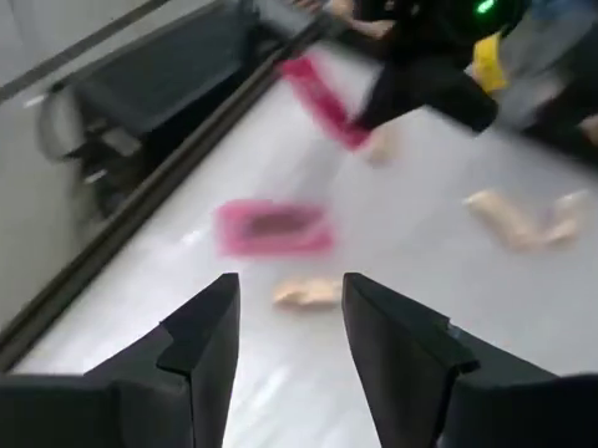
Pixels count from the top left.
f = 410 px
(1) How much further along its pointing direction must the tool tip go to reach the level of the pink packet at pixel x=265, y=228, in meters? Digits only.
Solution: 0.272
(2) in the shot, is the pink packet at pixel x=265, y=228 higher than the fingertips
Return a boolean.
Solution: true
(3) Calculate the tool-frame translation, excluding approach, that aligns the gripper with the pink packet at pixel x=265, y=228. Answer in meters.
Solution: left: 0.002; down: 0.079
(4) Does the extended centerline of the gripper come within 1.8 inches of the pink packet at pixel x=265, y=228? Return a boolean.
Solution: false
